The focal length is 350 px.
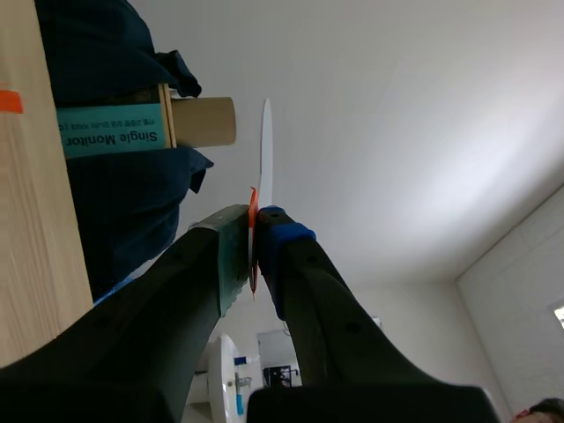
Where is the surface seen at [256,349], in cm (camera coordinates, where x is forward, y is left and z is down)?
(239.1, 21.9, 97.2)

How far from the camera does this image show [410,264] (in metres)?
2.167

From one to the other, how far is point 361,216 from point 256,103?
82.0cm

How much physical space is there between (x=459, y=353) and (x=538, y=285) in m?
0.767

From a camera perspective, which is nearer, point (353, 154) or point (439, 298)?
point (353, 154)

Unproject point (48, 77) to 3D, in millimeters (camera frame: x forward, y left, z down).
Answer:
(385, 272, -151)

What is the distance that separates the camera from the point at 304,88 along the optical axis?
0.990 meters

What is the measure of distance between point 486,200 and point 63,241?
5.624ft

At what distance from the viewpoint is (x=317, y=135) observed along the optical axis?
114.9 centimetres

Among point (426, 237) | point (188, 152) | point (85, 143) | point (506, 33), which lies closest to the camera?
point (85, 143)

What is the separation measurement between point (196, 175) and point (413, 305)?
221.7cm

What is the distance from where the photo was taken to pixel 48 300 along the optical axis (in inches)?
13.61

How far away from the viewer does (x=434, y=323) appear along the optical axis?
7.788ft

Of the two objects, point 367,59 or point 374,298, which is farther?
point 374,298

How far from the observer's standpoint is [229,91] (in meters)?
0.966

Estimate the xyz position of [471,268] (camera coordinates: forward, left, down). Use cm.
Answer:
(229.8, -123.4, 39.4)

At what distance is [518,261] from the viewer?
6.204ft

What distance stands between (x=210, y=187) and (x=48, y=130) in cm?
93.1

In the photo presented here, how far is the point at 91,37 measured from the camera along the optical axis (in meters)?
0.437

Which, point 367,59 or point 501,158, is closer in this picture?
point 367,59

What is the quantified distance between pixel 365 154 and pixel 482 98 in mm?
411

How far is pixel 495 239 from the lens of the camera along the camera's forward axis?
6.511 ft

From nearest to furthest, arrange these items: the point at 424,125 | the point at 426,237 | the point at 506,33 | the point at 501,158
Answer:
the point at 506,33
the point at 424,125
the point at 501,158
the point at 426,237
